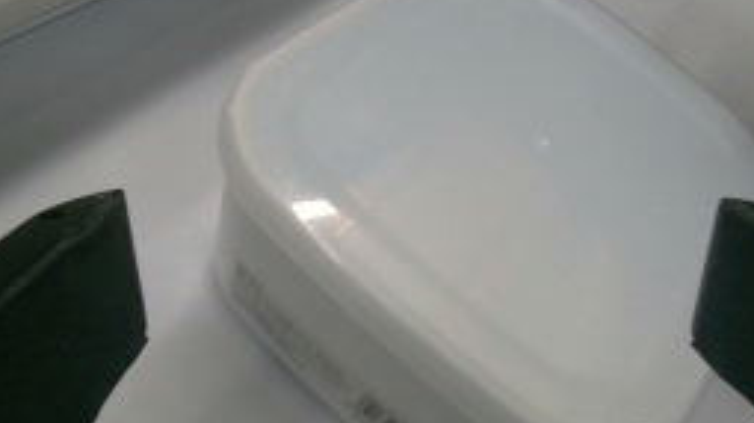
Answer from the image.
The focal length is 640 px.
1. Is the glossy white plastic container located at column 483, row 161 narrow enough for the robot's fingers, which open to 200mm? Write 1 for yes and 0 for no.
1
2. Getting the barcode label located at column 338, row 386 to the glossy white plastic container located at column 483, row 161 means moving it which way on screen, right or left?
Right.
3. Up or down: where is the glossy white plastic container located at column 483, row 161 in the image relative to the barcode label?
Up.
